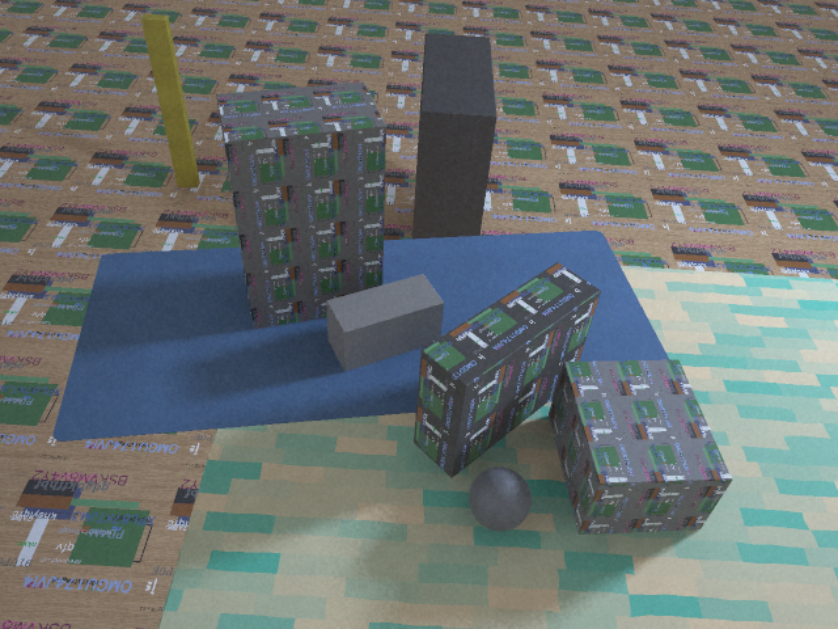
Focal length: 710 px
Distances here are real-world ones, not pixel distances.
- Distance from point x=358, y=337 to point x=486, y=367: 189 mm
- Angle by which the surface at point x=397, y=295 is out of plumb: 90°
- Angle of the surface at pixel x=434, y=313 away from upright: 1°
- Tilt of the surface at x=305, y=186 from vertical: 0°
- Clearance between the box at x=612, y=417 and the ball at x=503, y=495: 45 mm
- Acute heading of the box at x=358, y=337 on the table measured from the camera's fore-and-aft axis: 61°
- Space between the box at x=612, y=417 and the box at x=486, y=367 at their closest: 11 mm
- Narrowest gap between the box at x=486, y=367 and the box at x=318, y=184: 169 mm
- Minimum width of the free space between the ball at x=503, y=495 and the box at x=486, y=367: 27 mm
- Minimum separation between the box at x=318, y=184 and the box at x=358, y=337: 24 mm
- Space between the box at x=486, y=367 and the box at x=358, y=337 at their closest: 84 mm
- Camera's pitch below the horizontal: 44°
